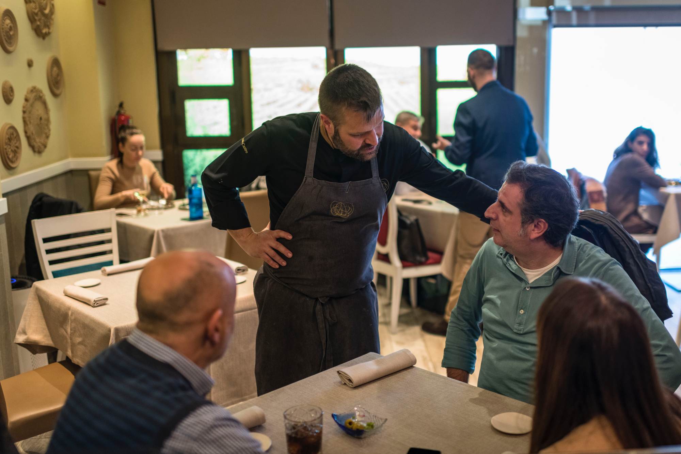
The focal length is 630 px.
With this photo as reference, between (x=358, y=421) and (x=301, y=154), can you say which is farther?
(x=301, y=154)

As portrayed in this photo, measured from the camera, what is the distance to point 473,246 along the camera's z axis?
3.98 m

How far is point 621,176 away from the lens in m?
4.80

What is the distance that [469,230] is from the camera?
3.99 m

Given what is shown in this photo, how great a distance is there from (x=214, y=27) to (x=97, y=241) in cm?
242

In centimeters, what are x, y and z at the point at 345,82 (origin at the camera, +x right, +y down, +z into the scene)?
(1, -41, 176)

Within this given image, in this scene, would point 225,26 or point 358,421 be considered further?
point 225,26

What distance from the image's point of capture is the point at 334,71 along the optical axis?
1.81 meters

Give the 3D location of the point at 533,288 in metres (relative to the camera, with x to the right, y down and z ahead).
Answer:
(0.55, 0.18, 1.79)

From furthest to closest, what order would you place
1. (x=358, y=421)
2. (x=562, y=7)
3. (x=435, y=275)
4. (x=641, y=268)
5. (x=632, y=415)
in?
1. (x=562, y=7)
2. (x=435, y=275)
3. (x=641, y=268)
4. (x=358, y=421)
5. (x=632, y=415)

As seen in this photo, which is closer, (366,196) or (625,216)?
(366,196)

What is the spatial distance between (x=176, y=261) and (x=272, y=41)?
4.98m

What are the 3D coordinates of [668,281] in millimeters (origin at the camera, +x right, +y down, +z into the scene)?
(2730, 456, 5203)

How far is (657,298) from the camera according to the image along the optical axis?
1.79m

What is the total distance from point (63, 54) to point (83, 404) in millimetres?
4923

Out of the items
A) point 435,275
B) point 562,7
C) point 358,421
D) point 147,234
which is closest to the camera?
point 358,421

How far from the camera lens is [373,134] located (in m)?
1.80

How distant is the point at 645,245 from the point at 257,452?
455 cm

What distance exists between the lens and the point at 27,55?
4.37 m

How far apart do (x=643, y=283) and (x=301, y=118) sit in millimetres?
1118

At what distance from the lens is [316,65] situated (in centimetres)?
589

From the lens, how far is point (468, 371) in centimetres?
195

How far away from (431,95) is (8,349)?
421 centimetres
